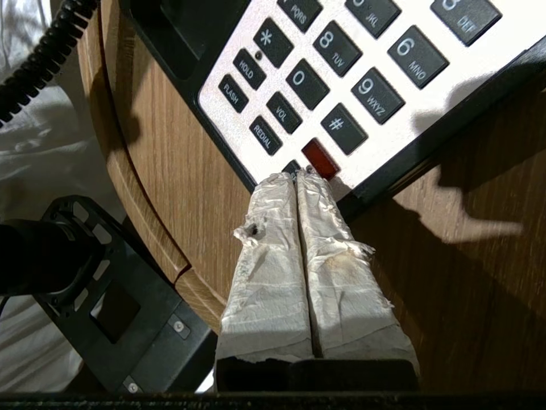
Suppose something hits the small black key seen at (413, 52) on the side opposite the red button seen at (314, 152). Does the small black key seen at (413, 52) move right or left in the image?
left
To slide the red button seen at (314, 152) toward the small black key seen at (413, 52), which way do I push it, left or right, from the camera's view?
right
